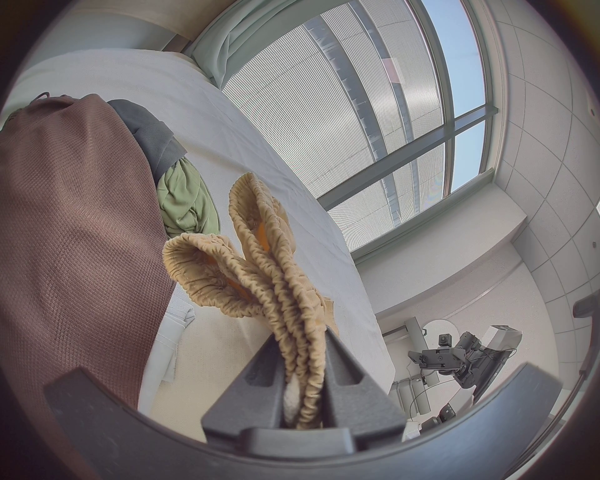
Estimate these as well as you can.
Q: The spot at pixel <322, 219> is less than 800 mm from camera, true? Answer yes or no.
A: No
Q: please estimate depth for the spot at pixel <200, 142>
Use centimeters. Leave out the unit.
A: 29.4
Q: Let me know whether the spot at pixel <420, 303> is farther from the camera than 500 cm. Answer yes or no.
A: No
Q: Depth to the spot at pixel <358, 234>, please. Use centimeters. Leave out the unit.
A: 203.3
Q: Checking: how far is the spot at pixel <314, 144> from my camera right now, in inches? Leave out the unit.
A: 44.9
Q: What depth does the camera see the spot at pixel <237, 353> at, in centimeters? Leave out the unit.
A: 17.5
